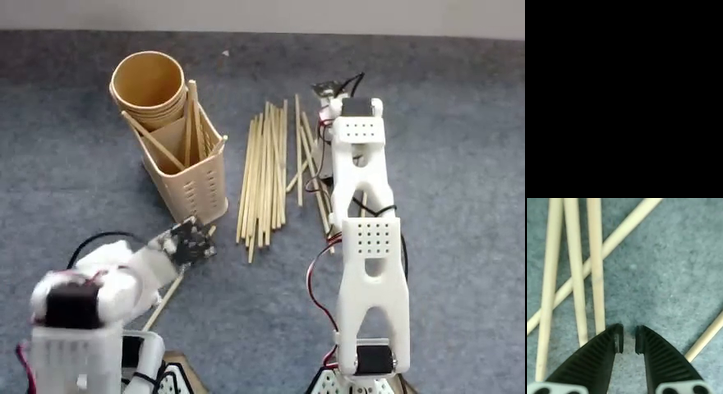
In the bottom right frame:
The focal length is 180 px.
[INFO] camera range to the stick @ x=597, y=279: 0.109 m
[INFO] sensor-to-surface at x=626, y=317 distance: 0.127 m
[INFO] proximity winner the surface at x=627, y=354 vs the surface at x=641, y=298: the surface at x=641, y=298
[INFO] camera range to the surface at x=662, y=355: 0.094 m
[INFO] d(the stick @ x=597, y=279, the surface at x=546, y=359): 0.076 m
